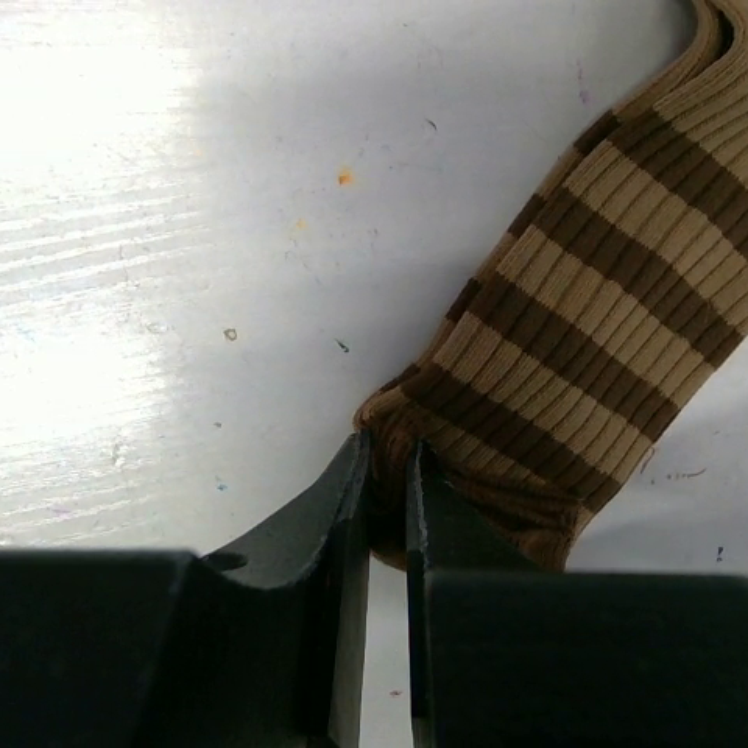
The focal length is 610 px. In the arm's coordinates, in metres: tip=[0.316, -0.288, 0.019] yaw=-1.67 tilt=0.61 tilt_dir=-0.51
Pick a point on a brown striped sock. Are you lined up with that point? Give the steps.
Brown striped sock: pixel (709, 203)
Spot straight below the gripper: (393, 448)
Offset right in the image ≈ 0.077 m
Offset up in the image ≈ 0.058 m
Image right, in the arm's axes = (cos(yaw), sin(yaw)) = (cos(-1.67), sin(-1.67)) = (-0.099, -0.995)
Image up, in the arm's axes = (-sin(yaw), cos(yaw)) = (0.995, -0.099)
Move = offset right × image right + offset up × image up = 0.077 × (-0.099, -0.995) + 0.058 × (0.995, -0.099) = (0.050, -0.082) m
Target = tip + move = (0.316, -0.288) + (0.050, -0.082) = (0.366, -0.370) m
Length of the move = √(0.050² + (-0.082)²) = 0.096 m
Lined up (within 0.02 m)? 0.096 ≥ 0.02, so no
